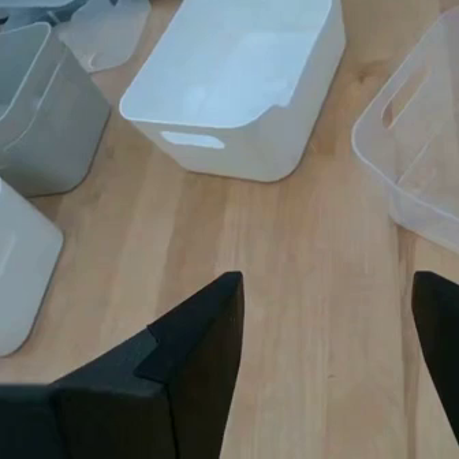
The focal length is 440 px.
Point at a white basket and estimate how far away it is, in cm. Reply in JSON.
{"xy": [221, 101], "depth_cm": 43.9}
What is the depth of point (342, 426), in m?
0.265
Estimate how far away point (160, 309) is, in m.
0.348
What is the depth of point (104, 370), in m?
0.061
